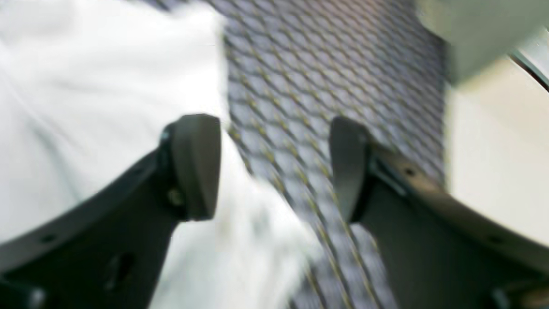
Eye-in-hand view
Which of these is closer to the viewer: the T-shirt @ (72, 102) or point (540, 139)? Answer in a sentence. Of point (540, 139) and the T-shirt @ (72, 102), the one nearer the lens is the T-shirt @ (72, 102).
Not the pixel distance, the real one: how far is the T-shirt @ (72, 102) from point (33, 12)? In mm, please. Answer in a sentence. Between the T-shirt @ (72, 102) and point (33, 12), the distance is 90 mm.
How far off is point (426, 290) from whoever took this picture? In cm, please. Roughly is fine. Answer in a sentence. Looking through the camera, point (426, 290) is about 6 cm away.
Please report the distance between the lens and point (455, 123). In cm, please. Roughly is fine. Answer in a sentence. From the lens, point (455, 123) is about 37 cm away.
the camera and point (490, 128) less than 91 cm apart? Yes
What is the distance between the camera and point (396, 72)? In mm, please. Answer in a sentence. The distance between the lens and point (396, 72) is 362 mm.
